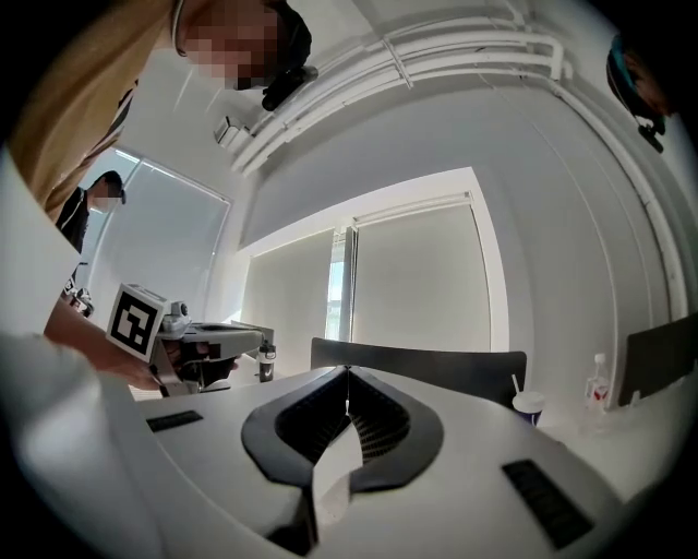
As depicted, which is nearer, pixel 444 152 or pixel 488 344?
pixel 488 344

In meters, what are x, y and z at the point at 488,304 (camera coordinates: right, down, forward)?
(0.624, 0.091, 0.601)

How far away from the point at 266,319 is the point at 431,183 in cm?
154.1

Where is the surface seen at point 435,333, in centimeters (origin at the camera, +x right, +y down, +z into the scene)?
(40.8, 23.2, 69.6)

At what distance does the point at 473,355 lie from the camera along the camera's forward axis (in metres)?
0.39

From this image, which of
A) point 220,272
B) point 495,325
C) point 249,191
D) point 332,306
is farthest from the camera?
point 249,191

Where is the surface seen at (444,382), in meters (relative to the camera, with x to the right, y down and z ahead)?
(0.297, 0.304, 0.419)

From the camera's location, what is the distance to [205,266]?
1.48 meters

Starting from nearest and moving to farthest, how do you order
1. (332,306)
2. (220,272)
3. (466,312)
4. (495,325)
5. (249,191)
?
1. (495,325)
2. (466,312)
3. (332,306)
4. (220,272)
5. (249,191)

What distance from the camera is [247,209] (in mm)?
1868

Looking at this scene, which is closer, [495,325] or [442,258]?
[495,325]

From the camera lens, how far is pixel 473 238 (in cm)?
68.5

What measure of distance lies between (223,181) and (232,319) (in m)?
1.72

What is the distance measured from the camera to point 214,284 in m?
1.52

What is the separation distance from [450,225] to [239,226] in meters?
2.20

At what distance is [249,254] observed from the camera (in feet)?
5.76

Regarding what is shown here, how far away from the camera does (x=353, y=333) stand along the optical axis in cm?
91.8

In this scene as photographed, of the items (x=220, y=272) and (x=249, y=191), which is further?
(x=249, y=191)

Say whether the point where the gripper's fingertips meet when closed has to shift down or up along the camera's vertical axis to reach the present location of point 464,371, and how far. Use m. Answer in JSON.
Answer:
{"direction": "down", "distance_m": 0.209}

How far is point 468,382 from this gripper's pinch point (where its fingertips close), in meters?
0.52

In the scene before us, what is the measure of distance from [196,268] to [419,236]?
6.828ft

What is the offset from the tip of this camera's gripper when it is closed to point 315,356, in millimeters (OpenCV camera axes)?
(-140, 281, 607)

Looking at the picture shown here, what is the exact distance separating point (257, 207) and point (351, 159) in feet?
4.38

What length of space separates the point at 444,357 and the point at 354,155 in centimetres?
132.5

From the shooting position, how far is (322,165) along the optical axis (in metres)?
1.22

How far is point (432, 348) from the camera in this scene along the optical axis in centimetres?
68.5

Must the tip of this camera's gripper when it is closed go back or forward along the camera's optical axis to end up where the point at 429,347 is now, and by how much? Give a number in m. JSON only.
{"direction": "forward", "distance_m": 0.588}
